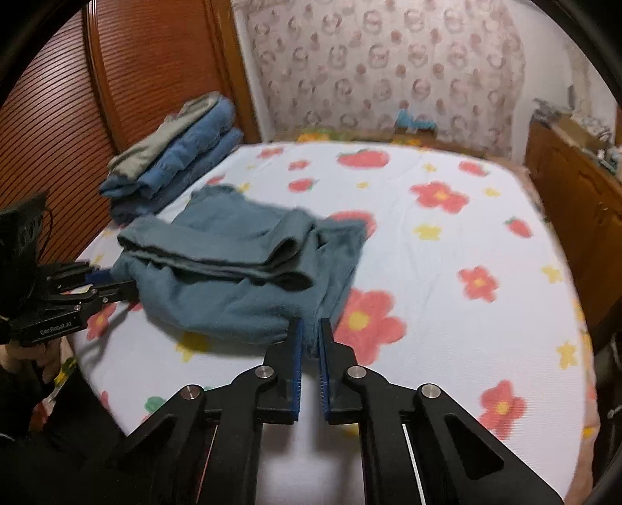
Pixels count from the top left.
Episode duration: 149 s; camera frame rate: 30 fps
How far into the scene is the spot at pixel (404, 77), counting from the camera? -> 4.8 ft
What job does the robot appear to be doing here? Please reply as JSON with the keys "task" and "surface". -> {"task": "folding clothes", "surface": "bed with a floral sheet"}
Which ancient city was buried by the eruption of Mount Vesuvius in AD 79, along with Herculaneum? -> Pompeii was buried by that eruption.
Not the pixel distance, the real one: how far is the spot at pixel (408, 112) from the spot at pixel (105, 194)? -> 7.0 ft
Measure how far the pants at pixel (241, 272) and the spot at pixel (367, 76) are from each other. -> 7.1 ft
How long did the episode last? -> 149 seconds
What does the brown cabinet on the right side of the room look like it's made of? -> It looks like it is made of wood.
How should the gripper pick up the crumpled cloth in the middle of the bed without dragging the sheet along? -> Pinch just a raised fold of the cloth and lift it straight up before moving sideways.
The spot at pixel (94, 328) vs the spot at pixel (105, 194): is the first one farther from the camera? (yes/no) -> no
